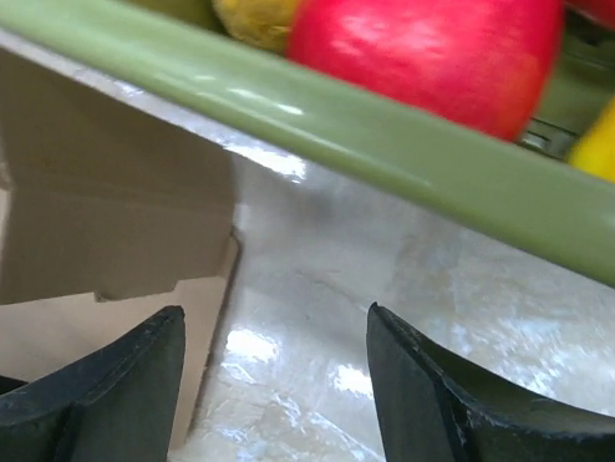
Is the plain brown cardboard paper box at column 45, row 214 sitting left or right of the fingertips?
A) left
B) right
A
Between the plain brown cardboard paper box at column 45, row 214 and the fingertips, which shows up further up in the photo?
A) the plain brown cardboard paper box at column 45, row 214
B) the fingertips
A
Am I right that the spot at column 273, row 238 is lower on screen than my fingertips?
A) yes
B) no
B
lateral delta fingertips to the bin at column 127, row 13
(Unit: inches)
0.7 in left.
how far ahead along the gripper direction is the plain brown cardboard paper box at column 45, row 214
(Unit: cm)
1.2 cm.
